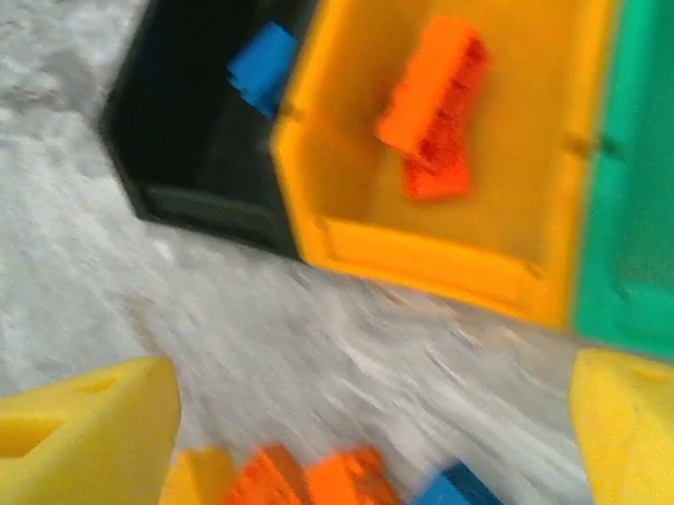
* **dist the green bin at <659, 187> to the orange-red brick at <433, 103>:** 10.3 cm
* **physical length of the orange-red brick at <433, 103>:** 6.5 cm
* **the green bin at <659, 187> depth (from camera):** 23.2 cm
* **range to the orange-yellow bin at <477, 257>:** 21.1 cm
